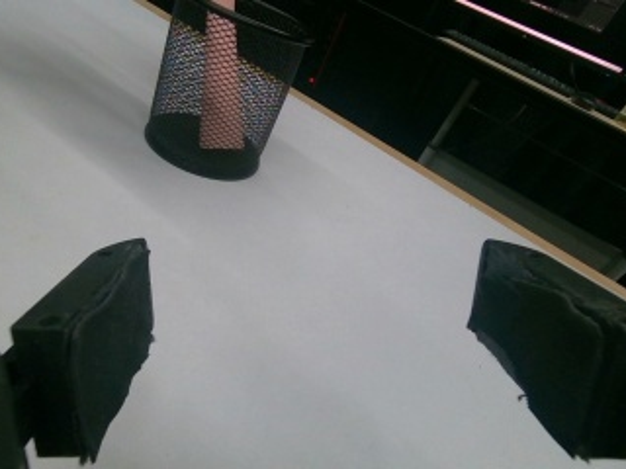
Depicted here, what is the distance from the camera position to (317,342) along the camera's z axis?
0.648 ft

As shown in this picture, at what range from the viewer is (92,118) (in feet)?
0.889

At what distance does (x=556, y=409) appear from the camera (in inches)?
3.05

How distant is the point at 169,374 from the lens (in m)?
0.153

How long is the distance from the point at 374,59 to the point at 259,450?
70.06 inches

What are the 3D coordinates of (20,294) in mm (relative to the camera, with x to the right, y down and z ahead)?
(-110, 23, 151)

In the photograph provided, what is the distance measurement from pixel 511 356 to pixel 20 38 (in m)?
0.401

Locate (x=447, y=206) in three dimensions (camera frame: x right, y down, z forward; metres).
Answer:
(0.124, -0.026, 0.410)

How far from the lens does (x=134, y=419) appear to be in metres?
0.135

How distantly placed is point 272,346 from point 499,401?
0.395ft

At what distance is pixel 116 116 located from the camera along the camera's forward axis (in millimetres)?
286

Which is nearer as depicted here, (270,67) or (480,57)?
(270,67)

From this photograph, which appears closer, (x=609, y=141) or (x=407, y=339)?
(x=407, y=339)

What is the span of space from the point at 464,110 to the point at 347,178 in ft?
4.705

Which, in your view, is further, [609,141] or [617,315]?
[609,141]

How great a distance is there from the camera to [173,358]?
0.520ft

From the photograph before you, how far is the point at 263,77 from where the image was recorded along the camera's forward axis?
0.809ft

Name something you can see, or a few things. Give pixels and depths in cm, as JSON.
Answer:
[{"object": "pink handle", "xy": [222, 83], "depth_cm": 24.0}]
